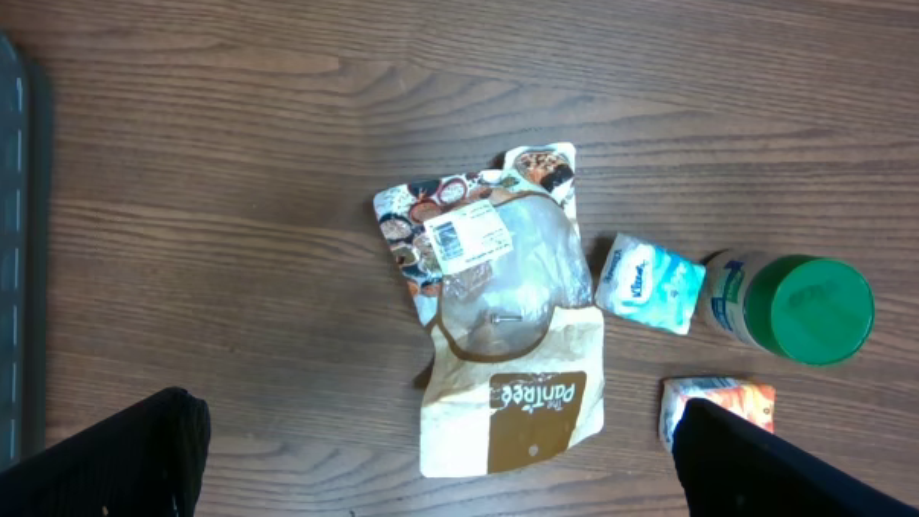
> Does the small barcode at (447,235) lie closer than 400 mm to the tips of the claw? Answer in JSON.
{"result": true}
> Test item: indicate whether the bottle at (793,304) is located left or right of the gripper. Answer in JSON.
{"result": "right"}
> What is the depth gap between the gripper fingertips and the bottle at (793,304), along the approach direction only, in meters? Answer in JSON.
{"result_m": 0.18}
